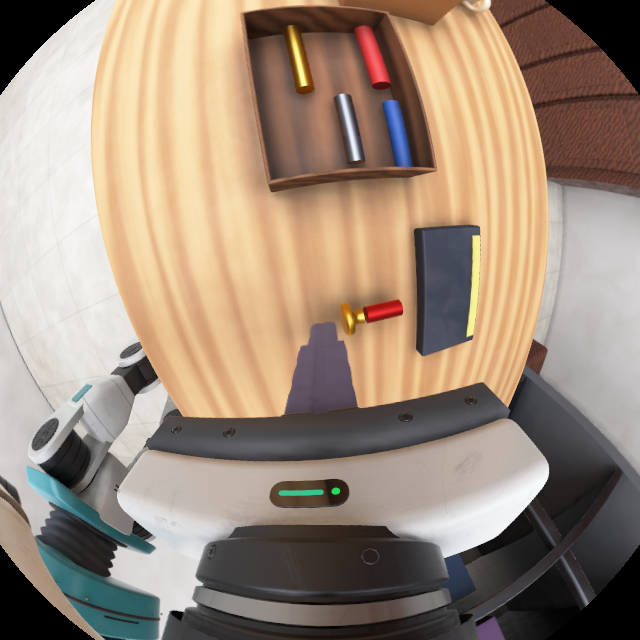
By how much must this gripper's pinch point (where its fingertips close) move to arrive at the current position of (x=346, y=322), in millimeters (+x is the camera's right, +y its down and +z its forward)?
(18, -11, -11)

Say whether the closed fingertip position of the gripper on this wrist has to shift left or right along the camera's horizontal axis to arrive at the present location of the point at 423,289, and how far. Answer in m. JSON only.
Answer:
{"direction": "right", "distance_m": 0.098}

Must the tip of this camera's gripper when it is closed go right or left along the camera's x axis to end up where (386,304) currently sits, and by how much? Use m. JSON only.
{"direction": "right", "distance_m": 0.056}

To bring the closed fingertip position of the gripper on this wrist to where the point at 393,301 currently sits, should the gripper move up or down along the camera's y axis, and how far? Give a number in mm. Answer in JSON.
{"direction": "up", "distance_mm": 31}

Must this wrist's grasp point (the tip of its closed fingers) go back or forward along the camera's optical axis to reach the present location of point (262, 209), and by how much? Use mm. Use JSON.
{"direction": "back", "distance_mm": 29}

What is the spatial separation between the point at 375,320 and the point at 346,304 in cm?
3.1

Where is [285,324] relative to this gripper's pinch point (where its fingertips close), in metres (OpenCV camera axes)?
(-0.037, -0.009, 0.016)

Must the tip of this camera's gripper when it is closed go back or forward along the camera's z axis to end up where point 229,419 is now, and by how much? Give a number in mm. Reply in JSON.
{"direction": "back", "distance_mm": 131}

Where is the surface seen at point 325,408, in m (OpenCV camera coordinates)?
(0.002, 0.037, 0.094)

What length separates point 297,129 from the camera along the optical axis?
0.151 meters

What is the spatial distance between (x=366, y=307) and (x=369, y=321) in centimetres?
1.3

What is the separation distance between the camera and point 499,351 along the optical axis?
0.301 m

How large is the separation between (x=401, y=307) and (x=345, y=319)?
5.5 centimetres

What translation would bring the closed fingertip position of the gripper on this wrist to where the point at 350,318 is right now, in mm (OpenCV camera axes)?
(21, -15, -13)

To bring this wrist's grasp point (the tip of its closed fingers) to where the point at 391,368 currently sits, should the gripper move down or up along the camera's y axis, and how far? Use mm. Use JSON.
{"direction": "down", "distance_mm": 44}

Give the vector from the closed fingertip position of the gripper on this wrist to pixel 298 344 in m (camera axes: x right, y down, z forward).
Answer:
(-0.026, 0.011, 0.027)

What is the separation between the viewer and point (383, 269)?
0.217 m

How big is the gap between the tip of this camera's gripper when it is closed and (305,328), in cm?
2.9

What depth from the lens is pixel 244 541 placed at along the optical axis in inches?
1.13

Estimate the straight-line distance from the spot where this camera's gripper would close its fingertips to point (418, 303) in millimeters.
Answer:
106
